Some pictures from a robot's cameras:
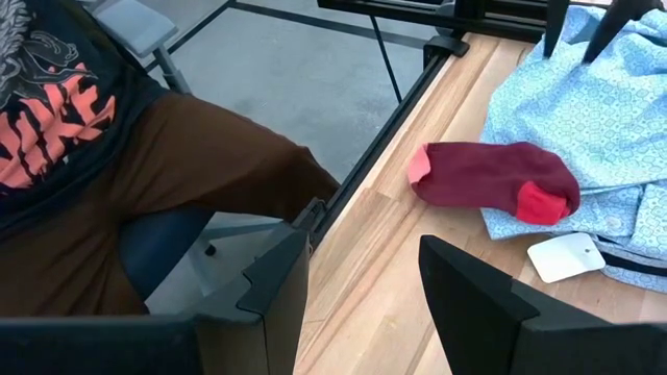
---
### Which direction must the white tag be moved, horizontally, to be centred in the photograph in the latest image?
left

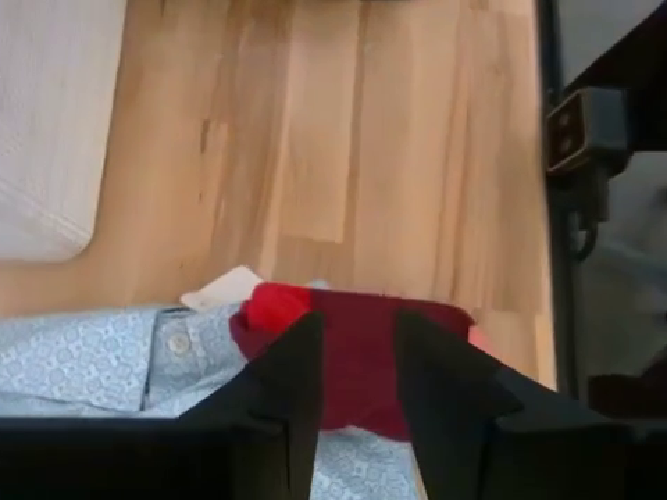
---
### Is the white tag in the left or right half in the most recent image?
left

